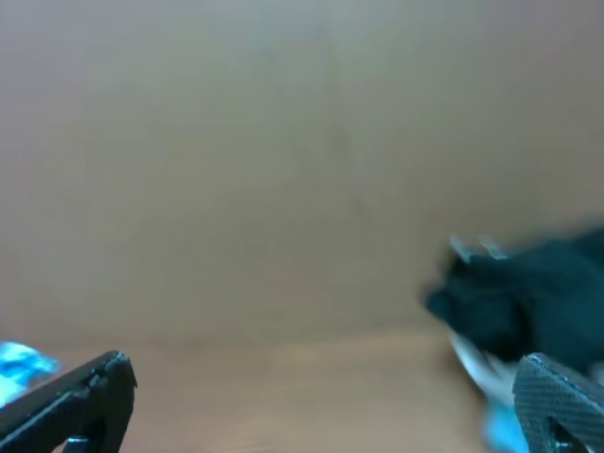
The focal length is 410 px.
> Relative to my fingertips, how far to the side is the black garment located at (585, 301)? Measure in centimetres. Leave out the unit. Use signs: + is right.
21.9
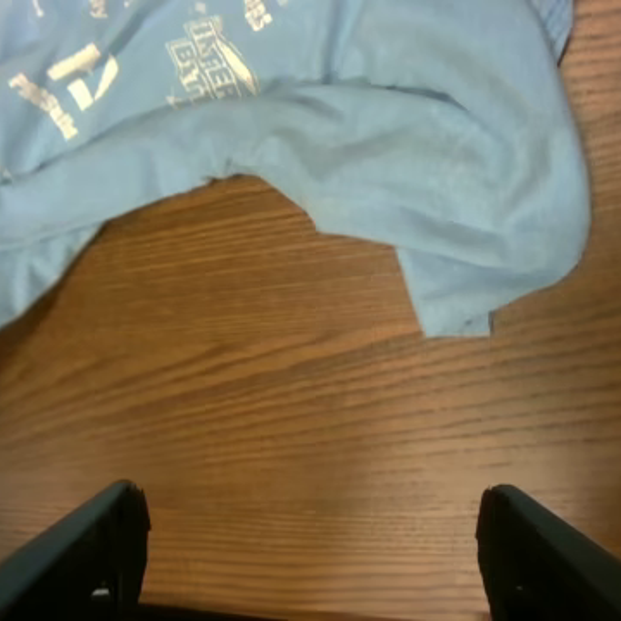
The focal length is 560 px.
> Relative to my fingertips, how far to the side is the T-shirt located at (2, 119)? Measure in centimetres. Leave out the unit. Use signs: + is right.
-22.2
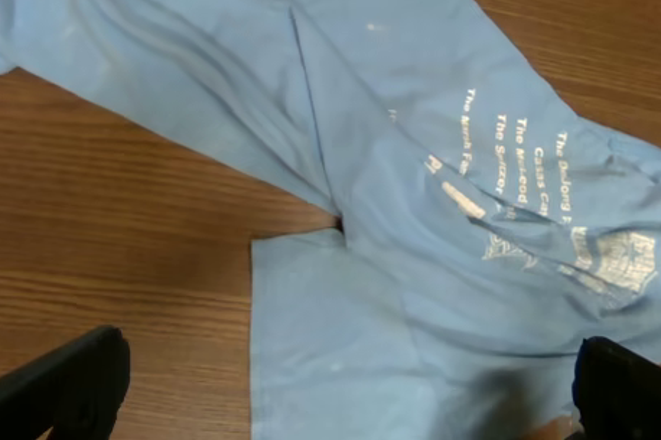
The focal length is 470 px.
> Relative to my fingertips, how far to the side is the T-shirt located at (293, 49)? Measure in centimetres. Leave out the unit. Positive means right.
-4.8
